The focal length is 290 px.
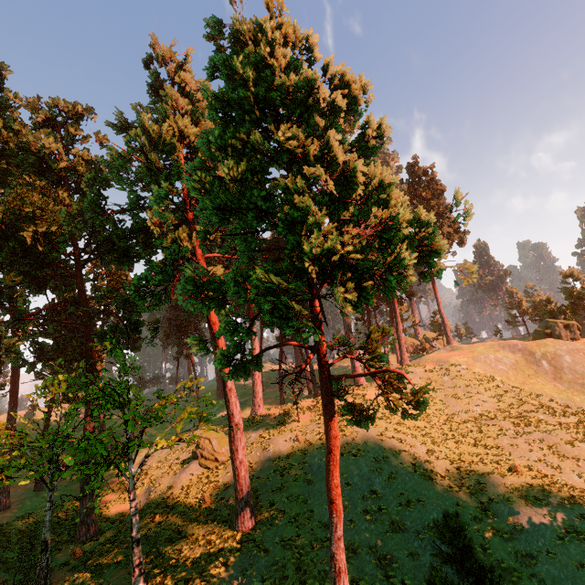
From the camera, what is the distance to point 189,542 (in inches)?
675

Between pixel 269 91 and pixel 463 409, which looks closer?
pixel 269 91

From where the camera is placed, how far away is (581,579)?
13.7 m

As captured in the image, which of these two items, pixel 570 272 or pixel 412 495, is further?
pixel 570 272

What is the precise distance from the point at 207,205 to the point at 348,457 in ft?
62.7

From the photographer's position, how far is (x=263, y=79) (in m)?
9.54

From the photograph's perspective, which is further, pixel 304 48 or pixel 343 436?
pixel 343 436

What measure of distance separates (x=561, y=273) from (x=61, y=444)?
6233 cm

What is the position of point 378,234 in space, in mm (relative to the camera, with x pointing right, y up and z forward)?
(2000, 1344, 6773)

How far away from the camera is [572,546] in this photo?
15031 mm

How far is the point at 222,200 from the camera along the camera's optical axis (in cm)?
816

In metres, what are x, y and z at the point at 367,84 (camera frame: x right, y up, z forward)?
(2.39, 6.60, 9.28)

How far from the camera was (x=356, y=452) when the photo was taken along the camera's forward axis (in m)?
20.3

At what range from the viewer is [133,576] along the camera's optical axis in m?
14.4

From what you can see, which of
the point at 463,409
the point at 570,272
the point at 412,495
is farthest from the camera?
the point at 570,272

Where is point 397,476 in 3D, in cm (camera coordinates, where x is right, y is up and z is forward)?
(677, -1191, 1892)

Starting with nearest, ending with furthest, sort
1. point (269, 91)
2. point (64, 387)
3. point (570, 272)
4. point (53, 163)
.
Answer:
point (269, 91) < point (64, 387) < point (53, 163) < point (570, 272)

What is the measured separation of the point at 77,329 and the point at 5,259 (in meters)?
16.8

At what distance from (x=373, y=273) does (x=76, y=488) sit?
40.3m

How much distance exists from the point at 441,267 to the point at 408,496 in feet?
52.1

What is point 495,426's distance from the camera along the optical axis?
2511cm

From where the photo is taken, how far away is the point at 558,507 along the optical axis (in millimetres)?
16938

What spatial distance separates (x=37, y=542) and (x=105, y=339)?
1552cm
